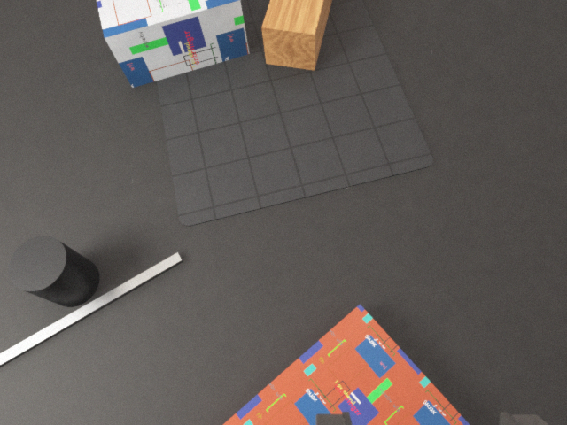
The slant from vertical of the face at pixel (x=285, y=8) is 90°.
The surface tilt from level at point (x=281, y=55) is 90°.
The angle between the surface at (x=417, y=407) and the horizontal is 0°.
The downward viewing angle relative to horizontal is 67°.
